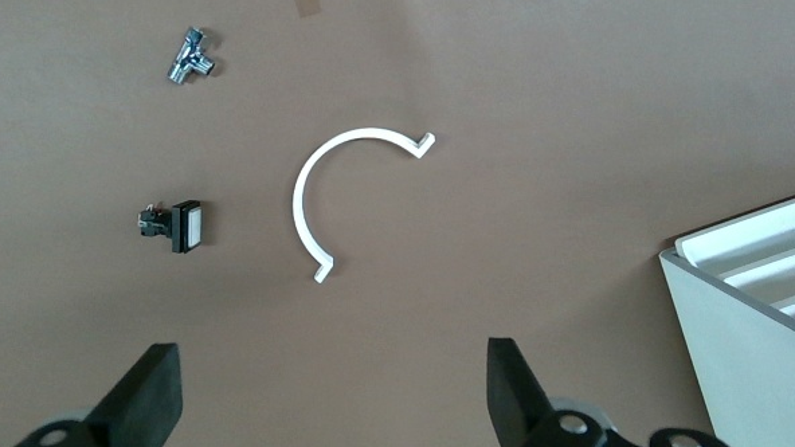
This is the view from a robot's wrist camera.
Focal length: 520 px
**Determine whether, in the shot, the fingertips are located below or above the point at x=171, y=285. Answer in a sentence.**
The fingertips appear below the point at x=171, y=285 in the shot.

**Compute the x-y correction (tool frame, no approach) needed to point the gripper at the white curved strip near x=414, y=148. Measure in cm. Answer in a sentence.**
In the wrist camera view, aligning the jaws with the white curved strip near x=414, y=148 takes a move of 5.6 centimeters to the right and 3.6 centimeters up.

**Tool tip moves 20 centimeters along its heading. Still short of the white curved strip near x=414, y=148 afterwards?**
yes

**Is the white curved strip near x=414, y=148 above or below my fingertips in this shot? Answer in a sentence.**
The white curved strip near x=414, y=148 appears above the fingertips in the shot.

